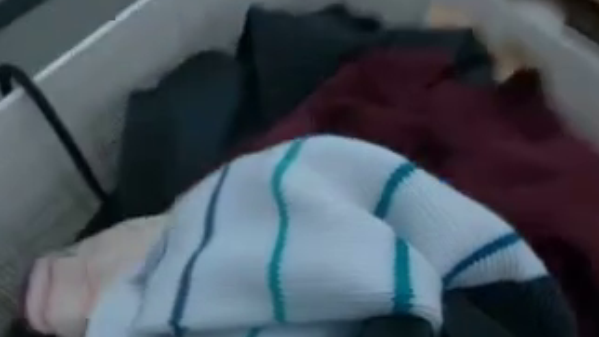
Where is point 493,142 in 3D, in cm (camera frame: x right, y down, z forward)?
(9.9, -1.3, 29.7)

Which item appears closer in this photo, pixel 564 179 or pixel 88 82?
pixel 564 179

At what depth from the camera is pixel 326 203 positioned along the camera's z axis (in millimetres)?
108

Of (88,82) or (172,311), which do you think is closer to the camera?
(172,311)

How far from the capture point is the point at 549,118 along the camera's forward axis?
310mm

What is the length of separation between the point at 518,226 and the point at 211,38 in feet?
0.744

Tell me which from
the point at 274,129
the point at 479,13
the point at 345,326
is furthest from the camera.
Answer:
the point at 479,13

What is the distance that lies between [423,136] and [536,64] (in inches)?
5.10

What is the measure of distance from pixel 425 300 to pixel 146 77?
0.300 m

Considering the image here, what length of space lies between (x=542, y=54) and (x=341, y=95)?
14.6 centimetres

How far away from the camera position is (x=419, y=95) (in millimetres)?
326

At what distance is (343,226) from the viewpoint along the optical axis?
10.4cm

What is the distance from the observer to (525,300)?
0.109m

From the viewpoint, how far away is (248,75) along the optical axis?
37.4 cm

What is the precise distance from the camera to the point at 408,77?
1.092 feet

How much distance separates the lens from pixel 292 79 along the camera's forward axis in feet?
1.153

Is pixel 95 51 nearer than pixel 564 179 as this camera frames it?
No

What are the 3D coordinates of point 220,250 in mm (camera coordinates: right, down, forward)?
(-14, 15, 114)

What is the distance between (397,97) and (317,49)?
0.190 feet

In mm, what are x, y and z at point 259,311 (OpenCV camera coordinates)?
(-7, 25, 105)

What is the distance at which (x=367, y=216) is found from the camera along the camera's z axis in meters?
0.107

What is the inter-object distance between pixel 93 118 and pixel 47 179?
1.59 inches

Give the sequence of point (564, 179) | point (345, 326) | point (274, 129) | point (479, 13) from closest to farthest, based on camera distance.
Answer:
point (345, 326) < point (564, 179) < point (274, 129) < point (479, 13)
